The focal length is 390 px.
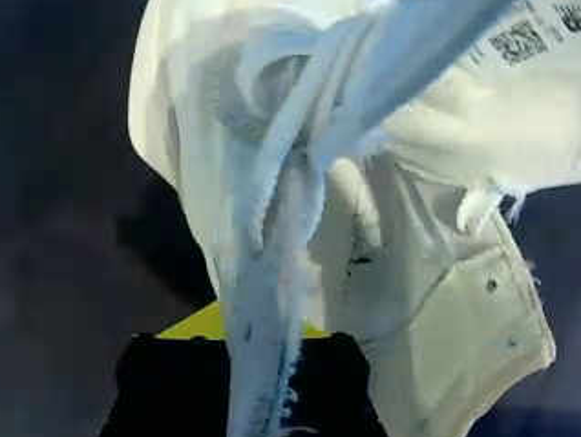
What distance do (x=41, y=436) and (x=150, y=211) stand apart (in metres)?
0.214

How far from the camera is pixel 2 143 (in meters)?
0.197

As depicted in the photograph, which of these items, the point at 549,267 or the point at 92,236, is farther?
the point at 549,267

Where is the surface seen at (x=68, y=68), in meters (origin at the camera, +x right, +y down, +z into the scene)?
(-0.136, -0.088, 0.195)

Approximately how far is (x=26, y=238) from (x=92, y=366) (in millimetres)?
94

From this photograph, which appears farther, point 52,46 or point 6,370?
point 6,370

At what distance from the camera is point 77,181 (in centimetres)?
20.3

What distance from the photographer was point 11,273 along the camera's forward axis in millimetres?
207

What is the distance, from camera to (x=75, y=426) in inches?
8.74

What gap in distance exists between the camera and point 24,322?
0.692 feet

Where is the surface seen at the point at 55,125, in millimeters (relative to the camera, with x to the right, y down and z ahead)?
(-142, -52, 199)

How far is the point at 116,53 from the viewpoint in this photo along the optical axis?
19.7cm

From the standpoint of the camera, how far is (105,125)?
0.201 metres

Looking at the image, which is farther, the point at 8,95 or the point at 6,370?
the point at 6,370

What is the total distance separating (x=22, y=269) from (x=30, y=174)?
0.064 meters

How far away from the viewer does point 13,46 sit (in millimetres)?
190

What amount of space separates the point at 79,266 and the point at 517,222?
27.7cm

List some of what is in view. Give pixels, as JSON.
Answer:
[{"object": "tongue", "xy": [578, 11]}]
